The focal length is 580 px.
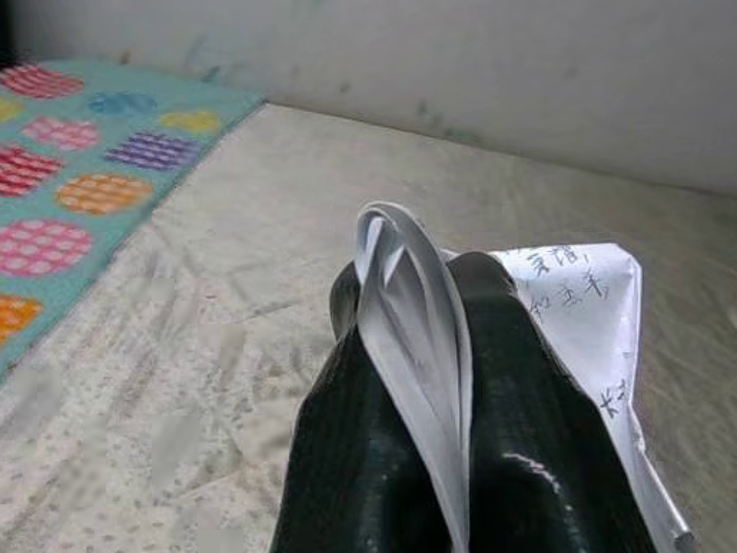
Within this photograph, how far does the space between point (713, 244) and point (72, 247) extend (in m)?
1.064

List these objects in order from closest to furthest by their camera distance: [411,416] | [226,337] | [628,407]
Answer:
1. [411,416]
2. [628,407]
3. [226,337]

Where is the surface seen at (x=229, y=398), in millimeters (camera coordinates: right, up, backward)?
(-136, -120, -579)

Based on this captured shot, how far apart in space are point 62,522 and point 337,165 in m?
0.743

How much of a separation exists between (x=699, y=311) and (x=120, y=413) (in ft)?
2.601

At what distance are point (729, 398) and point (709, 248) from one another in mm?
428

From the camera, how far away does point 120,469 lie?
498 mm

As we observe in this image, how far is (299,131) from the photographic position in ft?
3.830

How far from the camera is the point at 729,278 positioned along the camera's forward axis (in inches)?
37.96

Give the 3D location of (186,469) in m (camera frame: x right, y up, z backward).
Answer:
(-0.155, -0.164, -0.507)

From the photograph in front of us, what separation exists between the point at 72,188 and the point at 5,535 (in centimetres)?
53.6

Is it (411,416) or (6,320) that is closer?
(411,416)

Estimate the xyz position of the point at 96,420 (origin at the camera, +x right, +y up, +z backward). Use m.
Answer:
(-0.245, -0.129, -0.534)

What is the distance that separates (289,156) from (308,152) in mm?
47

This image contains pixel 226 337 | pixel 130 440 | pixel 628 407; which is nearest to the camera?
pixel 628 407

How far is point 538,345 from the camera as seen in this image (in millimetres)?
68

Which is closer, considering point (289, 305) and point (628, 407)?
point (628, 407)

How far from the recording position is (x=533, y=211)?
1.045m

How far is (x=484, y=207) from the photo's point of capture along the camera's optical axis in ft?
3.369

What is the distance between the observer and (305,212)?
2.958 feet

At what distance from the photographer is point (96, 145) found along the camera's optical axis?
0.959 m

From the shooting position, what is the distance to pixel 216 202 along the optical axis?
0.886 m
